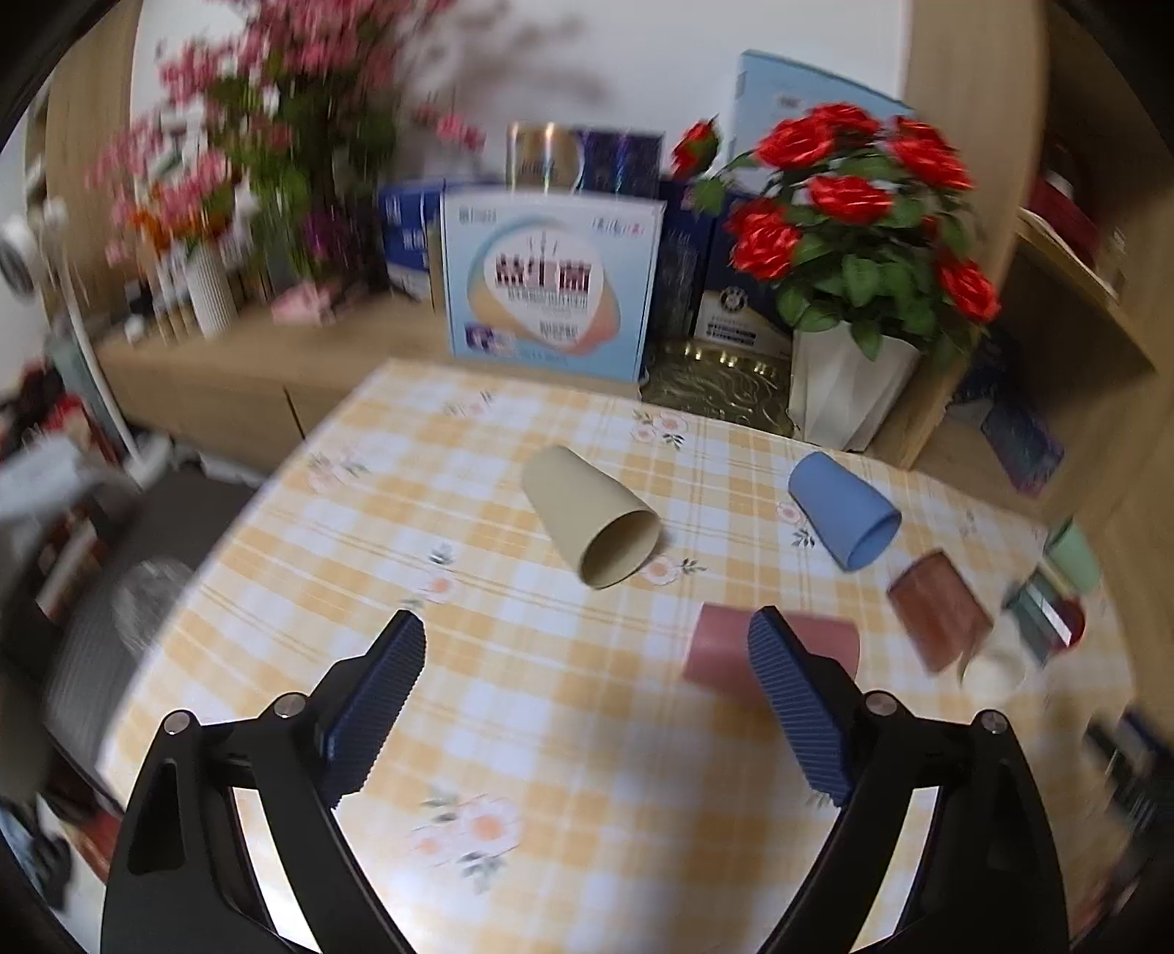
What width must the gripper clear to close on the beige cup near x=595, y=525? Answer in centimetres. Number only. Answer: 6.4
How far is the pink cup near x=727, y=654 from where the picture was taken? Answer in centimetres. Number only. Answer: 24.8
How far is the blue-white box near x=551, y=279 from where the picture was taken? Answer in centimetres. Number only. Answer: 51.8
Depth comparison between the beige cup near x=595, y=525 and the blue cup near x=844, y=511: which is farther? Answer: blue cup
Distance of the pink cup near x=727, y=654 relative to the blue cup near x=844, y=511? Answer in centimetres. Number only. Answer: 18.4
